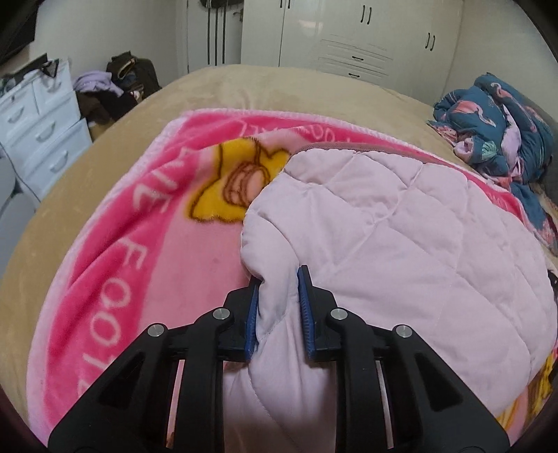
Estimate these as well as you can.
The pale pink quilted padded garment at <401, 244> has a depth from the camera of 14 centimeters.
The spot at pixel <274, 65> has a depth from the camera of 179 centimeters.
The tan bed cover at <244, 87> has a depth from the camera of 66 centimeters.
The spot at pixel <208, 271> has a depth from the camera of 20 centimeters.
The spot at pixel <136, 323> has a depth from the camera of 15 centimeters.
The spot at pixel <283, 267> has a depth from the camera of 11 centimeters.
